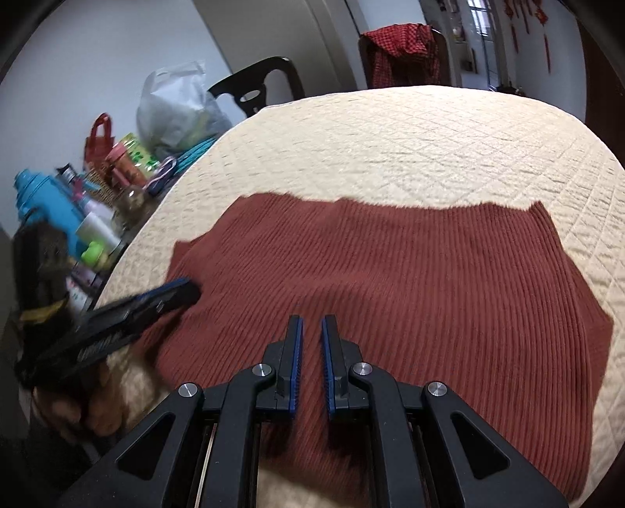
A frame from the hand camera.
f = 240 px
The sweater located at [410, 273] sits 0.134 m from the camera.
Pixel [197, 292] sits 0.174 m from the camera.
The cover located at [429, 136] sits 0.248 m from the camera.
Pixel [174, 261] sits 0.226 m from the camera.
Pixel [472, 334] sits 0.096 m from the camera.
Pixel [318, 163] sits 0.285 m from the camera.
